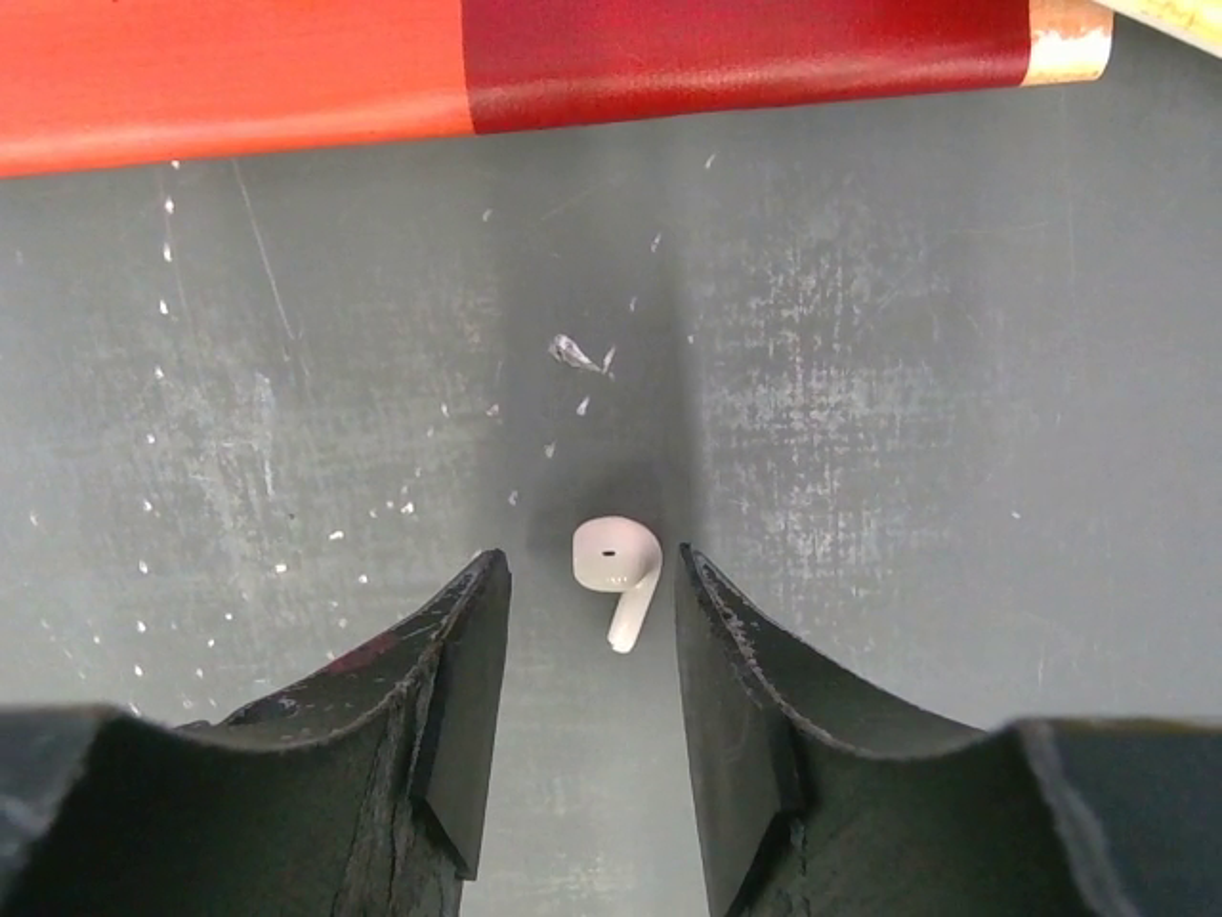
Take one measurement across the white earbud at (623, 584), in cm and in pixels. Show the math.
Physical size ≈ 1.6 cm
Opposite edges: (583, 584), (655, 584)
Size in pixels = 655 − 583 = 72 px
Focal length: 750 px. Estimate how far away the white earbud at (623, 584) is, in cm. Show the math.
Depth = focal length × physical size / size in pixels = 750 × 1.6 / 72 = 16.7 cm
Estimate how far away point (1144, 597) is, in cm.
16.0
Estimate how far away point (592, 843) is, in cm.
18.4
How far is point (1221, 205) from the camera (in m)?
0.136
